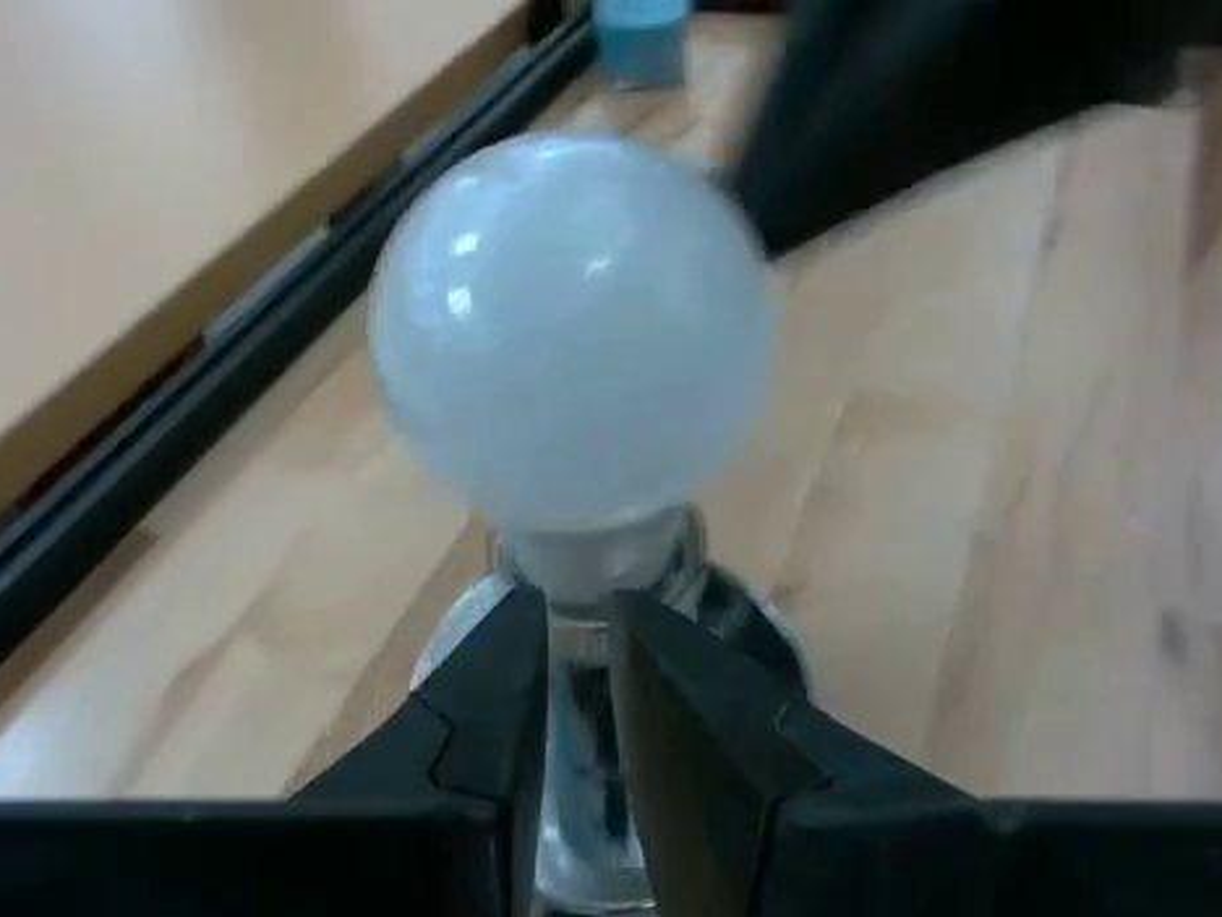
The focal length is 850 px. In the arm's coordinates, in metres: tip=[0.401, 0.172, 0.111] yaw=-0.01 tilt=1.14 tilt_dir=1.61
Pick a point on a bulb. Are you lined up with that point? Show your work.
Bulb: pixel (578, 314)
Spot straight below the gripper: (604, 894)
Error right in the picture ≈ 0.003 m
Error up in the picture ≈ 0.023 m
Picture right, in the arm's axes = (cos(yaw), sin(yaw)) = (cos(-0.01), sin(-0.01)) = (1.000, -0.010)
Picture up, in the arm's axes = (-sin(yaw), cos(yaw)) = (0.010, 1.000)
Move = error right × picture right + error up × picture up = 0.003 × (1.000, -0.010) + 0.023 × (0.010, 1.000) = (0.003, 0.023) m
Goal = tip + move = (0.401, 0.172) + (0.003, 0.023) = (0.404, 0.195) m
Length of the move = √(0.003² + 0.023²) = 0.023 m
Lined up (within 0.02 m)? 0.023 ≥ 0.02, so no
